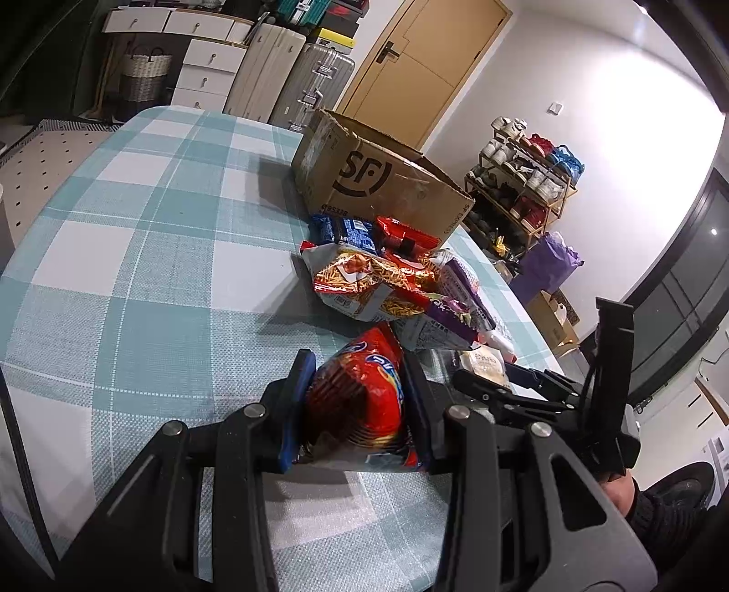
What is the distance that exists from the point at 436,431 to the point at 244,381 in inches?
4.70

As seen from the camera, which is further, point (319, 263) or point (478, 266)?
point (478, 266)

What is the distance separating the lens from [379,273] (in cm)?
19.3

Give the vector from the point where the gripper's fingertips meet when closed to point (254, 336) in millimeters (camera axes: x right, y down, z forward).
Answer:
(-68, -1, 45)

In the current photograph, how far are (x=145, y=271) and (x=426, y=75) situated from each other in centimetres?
262.7

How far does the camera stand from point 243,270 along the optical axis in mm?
210

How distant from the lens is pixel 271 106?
1.381m

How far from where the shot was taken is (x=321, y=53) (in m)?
1.200

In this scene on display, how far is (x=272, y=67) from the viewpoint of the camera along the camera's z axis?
1.184 m

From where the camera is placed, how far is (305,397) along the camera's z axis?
9.4 cm

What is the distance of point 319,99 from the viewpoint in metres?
1.427

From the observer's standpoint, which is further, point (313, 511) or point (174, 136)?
point (174, 136)

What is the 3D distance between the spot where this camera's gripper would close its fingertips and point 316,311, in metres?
0.095

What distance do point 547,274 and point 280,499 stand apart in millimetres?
1605

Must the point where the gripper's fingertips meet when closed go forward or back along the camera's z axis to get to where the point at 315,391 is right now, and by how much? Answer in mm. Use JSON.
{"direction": "back", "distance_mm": 36}

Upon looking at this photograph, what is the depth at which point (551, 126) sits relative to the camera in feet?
4.724

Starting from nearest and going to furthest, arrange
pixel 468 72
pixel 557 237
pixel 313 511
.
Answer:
pixel 313 511, pixel 557 237, pixel 468 72

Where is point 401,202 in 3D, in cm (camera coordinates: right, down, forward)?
(5.0, -9.6, 31.2)

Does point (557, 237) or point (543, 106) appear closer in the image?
point (557, 237)

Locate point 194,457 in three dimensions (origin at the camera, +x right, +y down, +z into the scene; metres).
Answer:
(-0.047, 0.050, 0.060)

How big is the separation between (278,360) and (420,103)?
2.657 metres

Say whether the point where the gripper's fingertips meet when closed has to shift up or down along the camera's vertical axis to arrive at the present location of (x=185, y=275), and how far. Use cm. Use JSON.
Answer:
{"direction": "up", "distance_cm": 4.2}

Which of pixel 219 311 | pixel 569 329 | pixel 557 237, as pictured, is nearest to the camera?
pixel 219 311

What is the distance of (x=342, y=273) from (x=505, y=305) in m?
0.360

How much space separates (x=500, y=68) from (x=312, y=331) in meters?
2.871

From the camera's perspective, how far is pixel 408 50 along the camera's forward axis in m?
1.670

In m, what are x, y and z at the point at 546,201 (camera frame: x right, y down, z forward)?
(1.093, -0.490, 1.307)
